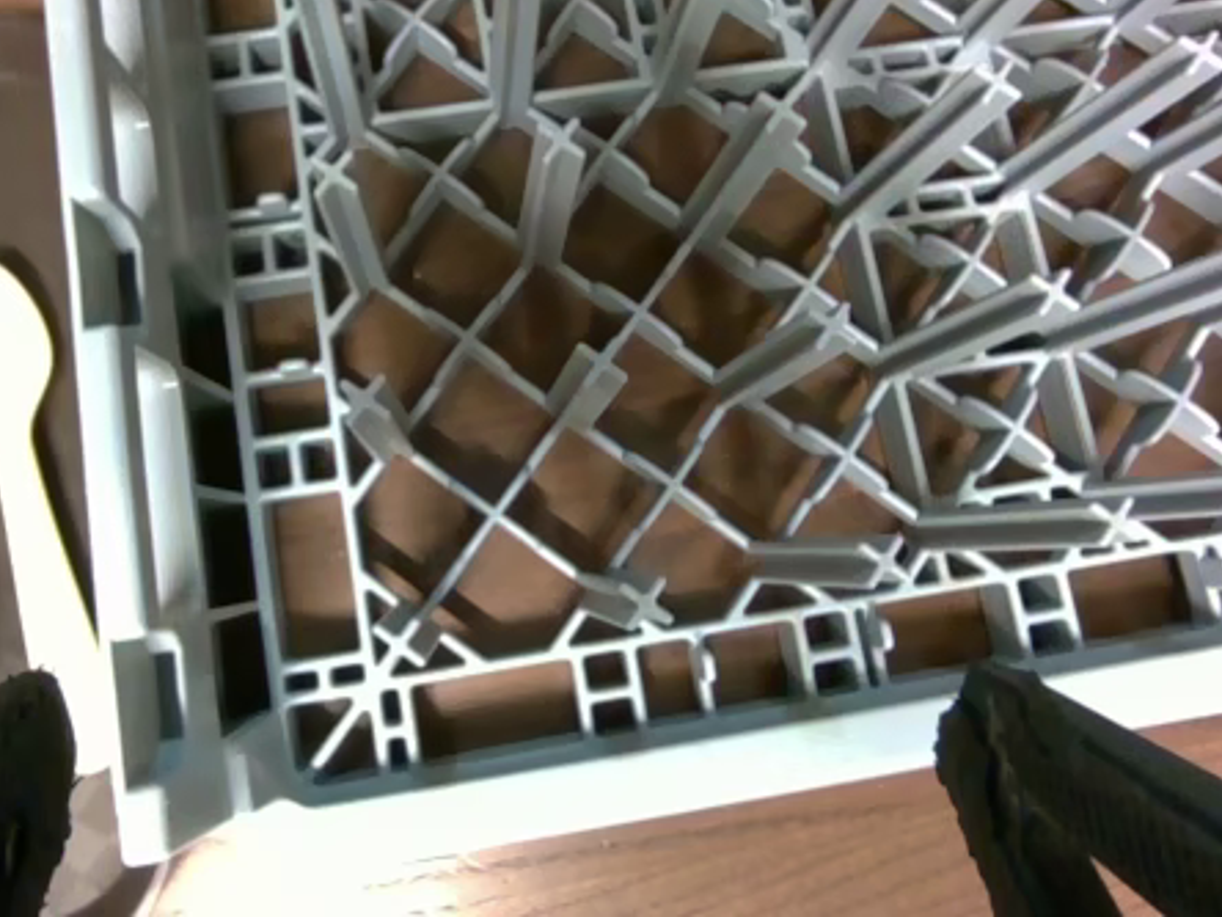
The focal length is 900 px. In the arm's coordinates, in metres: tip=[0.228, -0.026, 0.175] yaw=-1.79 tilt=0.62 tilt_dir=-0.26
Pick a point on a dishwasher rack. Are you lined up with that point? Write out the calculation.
Dishwasher rack: pixel (722, 337)
Where the gripper would land if it went straight down: (481, 645)
Gap right in the picture ≈ 0.078 m
Gap up in the picture ≈ 0.098 m
Picture right, in the arm's axes = (cos(yaw), sin(yaw)) = (cos(-1.79), sin(-1.79)) = (-0.217, -0.976)
Picture up, in the arm's axes = (-sin(yaw), cos(yaw)) = (0.976, -0.217)
Move = gap right · picture right + gap up · picture up = 0.078 · (-0.217, -0.976) + 0.098 · (0.976, -0.217) = (0.079, -0.097) m
Goal = tip + move = (0.228, -0.026) + (0.079, -0.097) = (0.307, -0.123) m
Distance to move = √(0.079² + (-0.097)²) = 0.125 m
Lined up (within 0.02 m)? 0.125 ≥ 0.02, so no
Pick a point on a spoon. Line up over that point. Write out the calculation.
Spoon: pixel (6, 450)
Where the gripper would land if it went straight down: (481, 645)
Gap right in the picture ≈ -0.146 m
Gap up in the picture ≈ 0.058 m
Picture right, in the arm's axes = (cos(yaw), sin(yaw)) = (cos(-1.79), sin(-1.79)) = (-0.217, -0.976)
Picture up, in the arm's axes = (-sin(yaw), cos(yaw)) = (0.976, -0.217)
Move = gap right · picture right + gap up · picture up = -0.146 · (-0.217, -0.976) + 0.058 · (0.976, -0.217) = (0.088, 0.130) m
Goal = tip + move = (0.228, -0.026) + (0.088, 0.130) = (0.316, 0.104) m
Distance to move = √(0.088² + 0.130²) = 0.157 m
Lined up already (within 0.02 m)? 0.157 ≥ 0.02, so no
